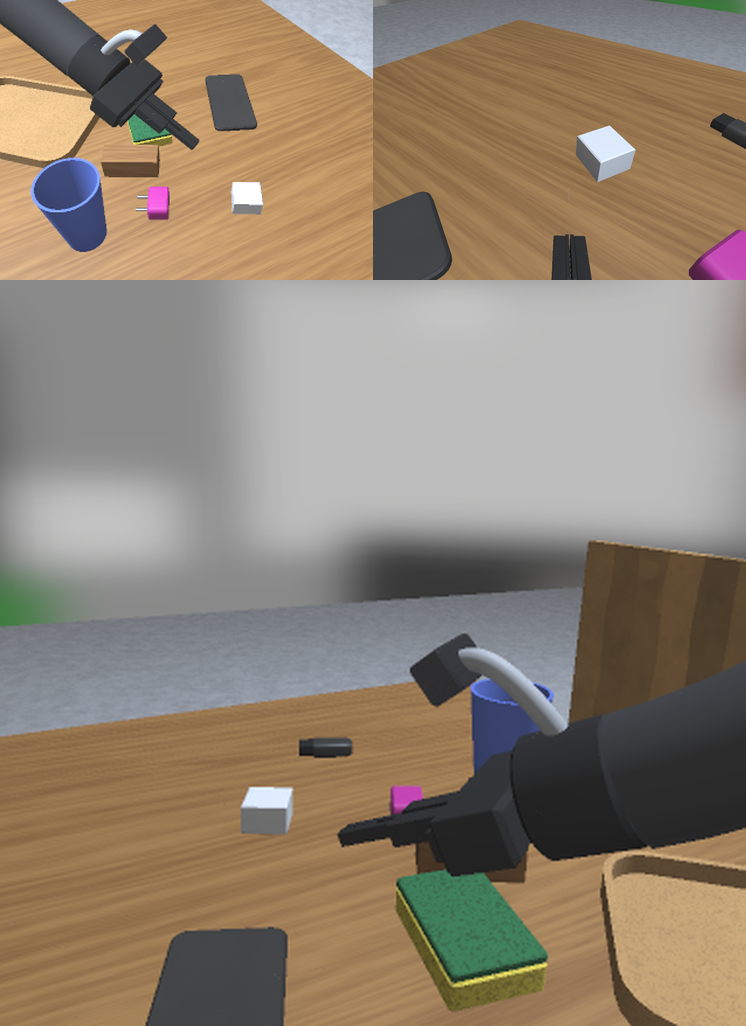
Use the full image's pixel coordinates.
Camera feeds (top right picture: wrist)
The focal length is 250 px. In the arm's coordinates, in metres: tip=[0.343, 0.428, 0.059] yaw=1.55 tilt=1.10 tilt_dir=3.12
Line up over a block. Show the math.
Block: at (604, 153)
Going straight down, the gripper lands at: (567, 269)
Gap right in the picture ≈ 0.030 m
Gap up in the picture ≈ 0.080 m
Picture right, in the arm's axes = (cos(yaw), sin(yaw)) = (cos(1.55), sin(1.55)) = (0.021, 1.000)
Picture up, in the arm's axes = (-sin(yaw), cos(yaw)) = (-1.000, 0.021)
Move = gap right × picture right + gap up × picture up = 0.030 × (0.021, 1.000) + 0.080 × (-1.000, 0.021) = (-0.079, 0.032) m
Target = tip + move = (0.343, 0.428) + (-0.079, 0.032) = (0.264, 0.460) m
Distance to move = √((-0.079)² + 0.032²) = 0.085 m
Lined up before moving (within 0.02 m)? 0.085 ≥ 0.02, so no
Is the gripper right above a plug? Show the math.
Plug: at (731, 129)
Going straight down, the gripper lands at: (567, 269)
Gap right in the picture ≈ 0.162 m
Gap up in the picture ≈ 0.127 m
Picture right, in the arm's axes = (cos(yaw), sin(yaw)) = (cos(1.55), sin(1.55)) = (0.021, 1.000)
Picture up, in the arm's axes = (-sin(yaw), cos(yaw)) = (-1.000, 0.021)
Move = gap right × picture right + gap up × picture up = 0.162 × (0.021, 1.000) + 0.127 × (-1.000, 0.021) = (-0.124, 0.165) m
Target = tip + move = (0.343, 0.428) + (-0.124, 0.165) = (0.219, 0.593) m
Distance to move = √((-0.124)² + 0.165²) = 0.206 m
Lined up (within 0.02 m)? 0.206 ≥ 0.02, so no
